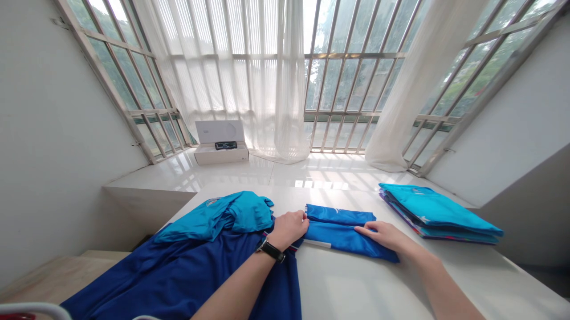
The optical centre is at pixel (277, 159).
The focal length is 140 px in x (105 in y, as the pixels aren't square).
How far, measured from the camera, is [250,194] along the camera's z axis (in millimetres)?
503

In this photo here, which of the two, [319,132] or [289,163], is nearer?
[289,163]

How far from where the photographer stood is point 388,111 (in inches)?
33.86

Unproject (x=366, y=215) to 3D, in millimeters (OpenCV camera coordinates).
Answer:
(286, 239, 445)

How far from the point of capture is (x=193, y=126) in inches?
45.41

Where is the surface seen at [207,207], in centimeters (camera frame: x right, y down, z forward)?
(-23.6, 21.6, 46.3)

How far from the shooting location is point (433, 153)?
0.786 metres

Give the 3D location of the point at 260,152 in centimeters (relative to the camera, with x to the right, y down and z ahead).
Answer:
(-14.8, -8.3, 119.3)

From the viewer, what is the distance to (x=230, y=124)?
1.098 m

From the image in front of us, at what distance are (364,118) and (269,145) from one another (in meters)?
0.788

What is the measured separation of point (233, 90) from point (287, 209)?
143.6 centimetres

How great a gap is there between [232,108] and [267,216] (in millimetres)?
1013

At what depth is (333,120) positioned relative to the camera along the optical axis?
41.59 inches

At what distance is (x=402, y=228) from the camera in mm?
411

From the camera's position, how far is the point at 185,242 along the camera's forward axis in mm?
336

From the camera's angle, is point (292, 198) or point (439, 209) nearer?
point (439, 209)

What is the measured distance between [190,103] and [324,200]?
1249 mm

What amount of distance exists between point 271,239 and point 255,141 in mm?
1001

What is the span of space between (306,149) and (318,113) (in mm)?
364

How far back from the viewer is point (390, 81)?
84.6 cm

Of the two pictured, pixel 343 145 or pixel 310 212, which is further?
pixel 343 145

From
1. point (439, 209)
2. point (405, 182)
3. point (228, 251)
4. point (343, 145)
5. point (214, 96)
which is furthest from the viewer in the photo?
point (343, 145)

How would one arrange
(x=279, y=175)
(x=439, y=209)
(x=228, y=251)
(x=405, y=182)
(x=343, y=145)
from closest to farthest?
1. (x=228, y=251)
2. (x=439, y=209)
3. (x=405, y=182)
4. (x=343, y=145)
5. (x=279, y=175)
